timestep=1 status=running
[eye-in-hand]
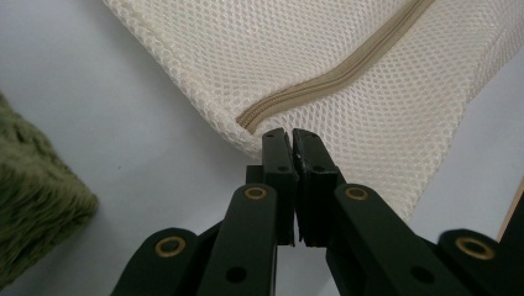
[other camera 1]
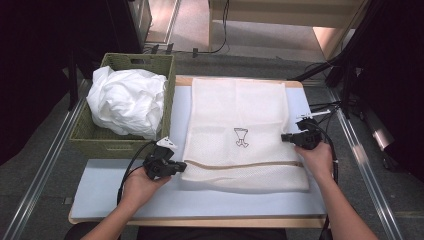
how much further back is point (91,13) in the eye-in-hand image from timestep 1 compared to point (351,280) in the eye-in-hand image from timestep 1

Roughly 77 mm

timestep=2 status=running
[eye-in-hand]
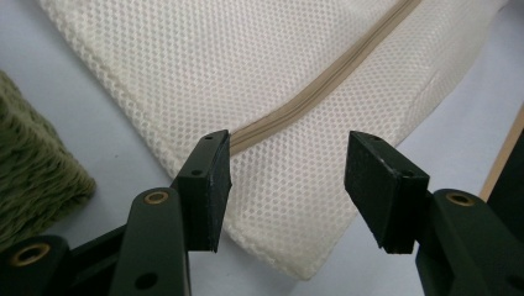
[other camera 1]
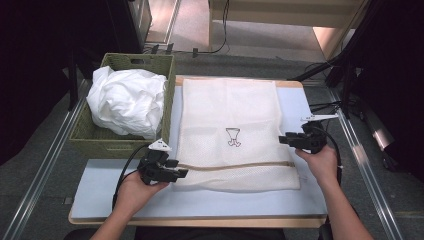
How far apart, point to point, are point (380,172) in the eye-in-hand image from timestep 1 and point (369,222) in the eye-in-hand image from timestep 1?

Roughly 94 mm

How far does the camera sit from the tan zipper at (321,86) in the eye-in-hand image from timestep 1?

Roughly 162 mm

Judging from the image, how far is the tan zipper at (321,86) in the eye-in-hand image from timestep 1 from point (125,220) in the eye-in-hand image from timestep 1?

Roughly 127 mm

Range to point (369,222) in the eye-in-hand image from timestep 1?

Roughly 62 mm

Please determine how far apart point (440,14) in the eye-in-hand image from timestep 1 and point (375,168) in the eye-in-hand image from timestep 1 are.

Roughly 142 mm

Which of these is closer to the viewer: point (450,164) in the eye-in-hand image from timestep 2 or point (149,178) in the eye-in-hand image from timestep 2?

Point (149,178) in the eye-in-hand image from timestep 2

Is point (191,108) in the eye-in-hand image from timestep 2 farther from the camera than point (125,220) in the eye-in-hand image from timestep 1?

Yes

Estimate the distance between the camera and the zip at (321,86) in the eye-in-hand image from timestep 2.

Roughly 184 mm

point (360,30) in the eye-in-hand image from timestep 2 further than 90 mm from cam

Yes

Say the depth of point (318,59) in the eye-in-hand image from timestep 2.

Roughly 189 mm

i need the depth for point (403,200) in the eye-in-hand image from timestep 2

Roughly 71 mm

